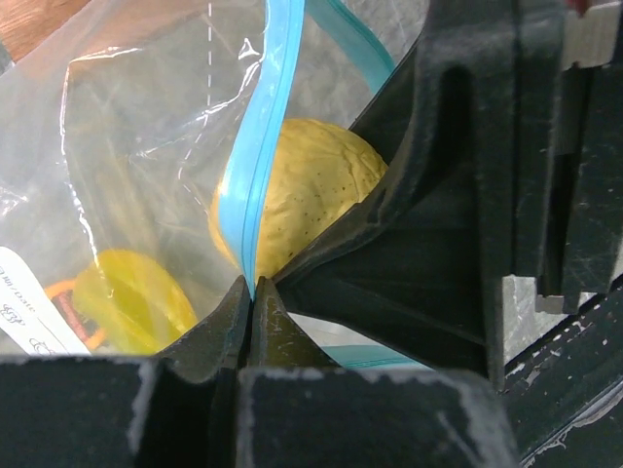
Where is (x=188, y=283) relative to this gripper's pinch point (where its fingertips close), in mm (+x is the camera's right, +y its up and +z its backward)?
(-78, -20, -174)

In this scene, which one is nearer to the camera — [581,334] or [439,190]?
[439,190]

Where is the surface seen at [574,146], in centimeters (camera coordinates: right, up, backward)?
(5.2, 1.7, -8.8)

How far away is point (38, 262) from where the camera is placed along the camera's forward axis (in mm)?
306

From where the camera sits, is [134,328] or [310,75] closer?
[134,328]

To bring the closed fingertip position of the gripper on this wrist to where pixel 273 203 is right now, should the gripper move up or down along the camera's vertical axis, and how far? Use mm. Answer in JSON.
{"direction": "up", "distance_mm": 28}

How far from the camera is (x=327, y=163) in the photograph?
14.4 centimetres

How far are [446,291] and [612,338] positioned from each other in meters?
0.337

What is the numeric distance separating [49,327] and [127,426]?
0.321 meters

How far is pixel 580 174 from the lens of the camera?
8.8 centimetres

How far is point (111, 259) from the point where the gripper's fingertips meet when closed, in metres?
0.199

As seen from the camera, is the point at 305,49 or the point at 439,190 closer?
the point at 439,190

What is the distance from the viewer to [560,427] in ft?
1.171

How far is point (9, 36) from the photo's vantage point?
294mm

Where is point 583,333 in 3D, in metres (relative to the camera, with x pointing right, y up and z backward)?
(0.224, -0.082, -0.364)

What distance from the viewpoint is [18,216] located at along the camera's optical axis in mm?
305

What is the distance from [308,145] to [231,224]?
3.9 centimetres

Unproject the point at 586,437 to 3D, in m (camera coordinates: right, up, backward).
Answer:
(0.223, -0.165, -0.358)

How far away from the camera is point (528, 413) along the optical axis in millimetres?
356

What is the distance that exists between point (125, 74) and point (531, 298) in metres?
0.373

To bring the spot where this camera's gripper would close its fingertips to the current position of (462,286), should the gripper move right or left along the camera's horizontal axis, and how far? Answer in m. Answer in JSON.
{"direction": "right", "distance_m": 0.058}

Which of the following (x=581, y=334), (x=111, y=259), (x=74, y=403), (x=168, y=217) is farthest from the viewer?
(x=581, y=334)

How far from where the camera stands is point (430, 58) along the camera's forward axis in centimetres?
6.4

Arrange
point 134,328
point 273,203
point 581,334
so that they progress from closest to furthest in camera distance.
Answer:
1. point 273,203
2. point 134,328
3. point 581,334

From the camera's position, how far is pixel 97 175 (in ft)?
1.028

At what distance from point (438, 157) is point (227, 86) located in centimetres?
28.1

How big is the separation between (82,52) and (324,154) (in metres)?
0.262
